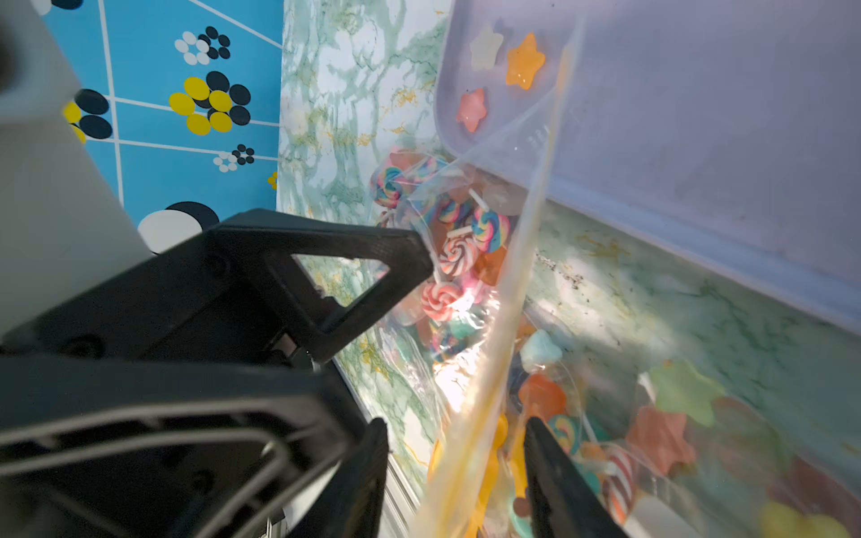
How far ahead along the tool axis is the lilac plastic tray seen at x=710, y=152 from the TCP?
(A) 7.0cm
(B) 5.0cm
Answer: B
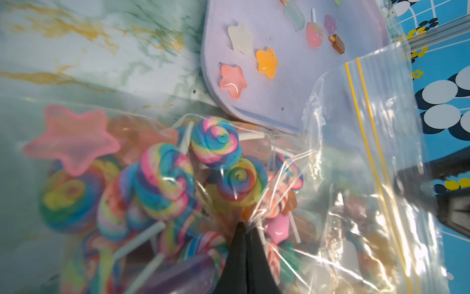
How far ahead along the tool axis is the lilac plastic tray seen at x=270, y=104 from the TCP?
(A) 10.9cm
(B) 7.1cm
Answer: B
